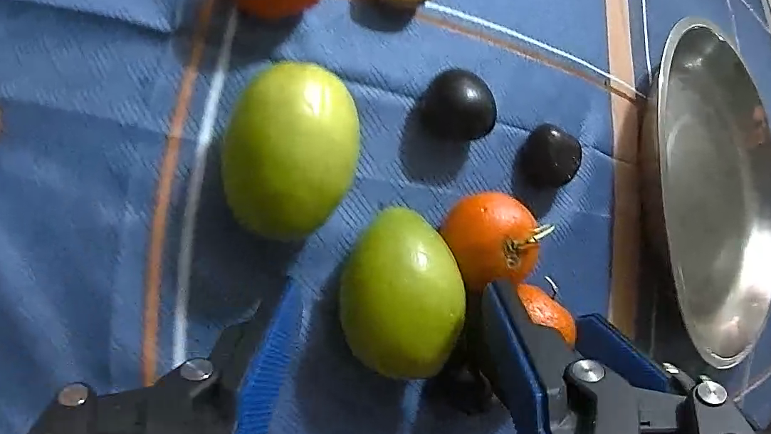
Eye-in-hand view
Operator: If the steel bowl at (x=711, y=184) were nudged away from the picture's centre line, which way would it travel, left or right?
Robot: right
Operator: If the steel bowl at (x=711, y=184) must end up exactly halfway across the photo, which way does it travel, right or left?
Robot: left
